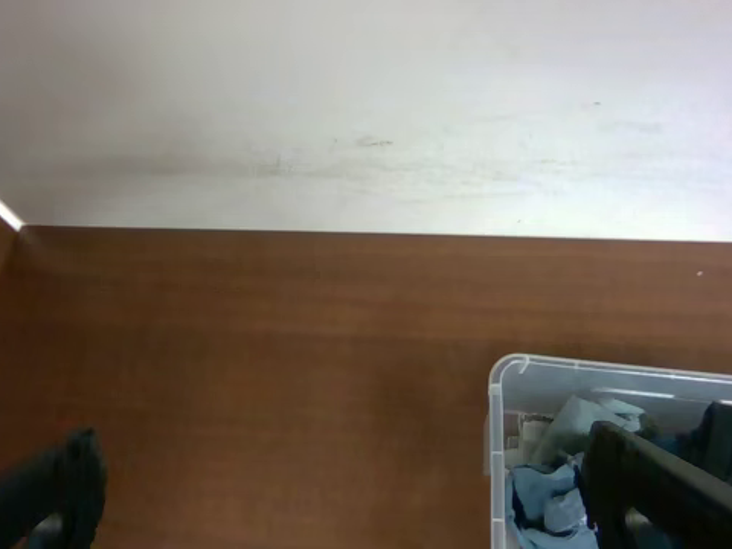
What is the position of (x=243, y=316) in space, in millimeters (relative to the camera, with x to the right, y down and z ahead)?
(-158, 54, 630)

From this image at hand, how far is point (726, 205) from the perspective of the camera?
1.947ft

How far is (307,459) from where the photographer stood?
0.540m

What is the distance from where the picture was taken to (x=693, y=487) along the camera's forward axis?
0.226 ft

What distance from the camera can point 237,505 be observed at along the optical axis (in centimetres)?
51.9

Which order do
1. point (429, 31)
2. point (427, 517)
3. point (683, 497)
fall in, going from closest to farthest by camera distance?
point (683, 497) < point (429, 31) < point (427, 517)

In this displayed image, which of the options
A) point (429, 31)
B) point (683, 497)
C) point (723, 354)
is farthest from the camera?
point (723, 354)

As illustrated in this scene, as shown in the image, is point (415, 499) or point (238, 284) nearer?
point (415, 499)

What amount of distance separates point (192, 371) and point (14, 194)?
358 mm

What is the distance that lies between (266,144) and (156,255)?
256mm

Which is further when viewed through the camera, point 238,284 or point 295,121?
point 238,284

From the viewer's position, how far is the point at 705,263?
25.43 inches

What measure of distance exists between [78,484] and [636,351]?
24.72 inches

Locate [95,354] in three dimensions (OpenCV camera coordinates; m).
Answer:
(-0.342, 0.101, 0.610)

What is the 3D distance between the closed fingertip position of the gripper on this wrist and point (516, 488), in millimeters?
390

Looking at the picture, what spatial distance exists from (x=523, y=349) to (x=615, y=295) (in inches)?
5.63

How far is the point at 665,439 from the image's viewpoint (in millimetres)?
458

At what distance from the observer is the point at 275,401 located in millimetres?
573

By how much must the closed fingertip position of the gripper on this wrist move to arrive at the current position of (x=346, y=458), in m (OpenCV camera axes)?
(-0.017, 0.167, 0.445)

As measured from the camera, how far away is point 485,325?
0.612 metres

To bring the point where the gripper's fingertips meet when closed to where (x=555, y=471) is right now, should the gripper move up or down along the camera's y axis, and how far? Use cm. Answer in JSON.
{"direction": "down", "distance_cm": 13.9}

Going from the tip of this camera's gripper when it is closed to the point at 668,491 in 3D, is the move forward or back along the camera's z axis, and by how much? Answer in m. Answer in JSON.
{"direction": "back", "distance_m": 0.023}

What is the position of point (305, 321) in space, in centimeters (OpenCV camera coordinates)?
(-7.7, 5.9, 62.3)

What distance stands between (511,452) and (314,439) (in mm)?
210

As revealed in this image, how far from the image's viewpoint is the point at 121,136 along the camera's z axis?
0.544 metres

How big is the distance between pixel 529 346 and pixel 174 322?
1.454ft

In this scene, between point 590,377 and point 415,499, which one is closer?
point 590,377
